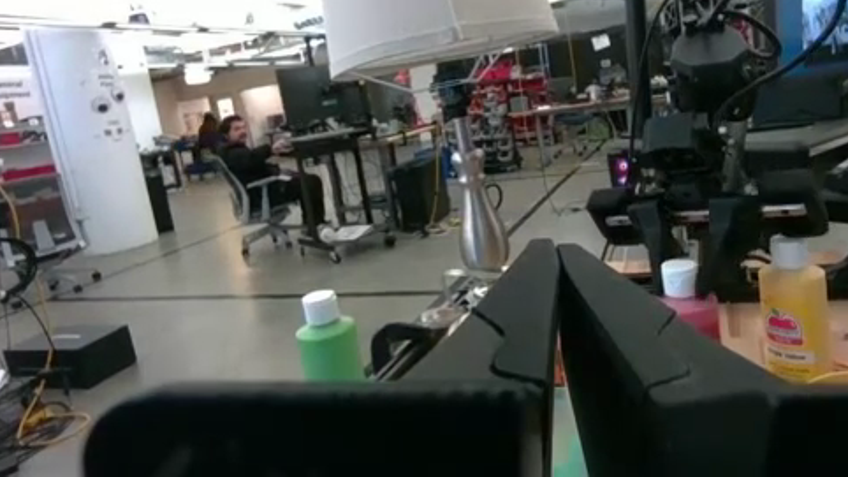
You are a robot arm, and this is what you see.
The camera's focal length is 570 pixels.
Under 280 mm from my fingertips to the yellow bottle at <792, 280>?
no
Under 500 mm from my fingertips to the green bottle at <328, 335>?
yes
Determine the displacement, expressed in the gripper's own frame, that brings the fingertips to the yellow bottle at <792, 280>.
195 mm right, 160 mm down, 256 mm forward
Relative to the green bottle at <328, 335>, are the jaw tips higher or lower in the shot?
higher
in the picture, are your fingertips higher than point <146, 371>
yes
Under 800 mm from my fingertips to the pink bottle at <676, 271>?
yes
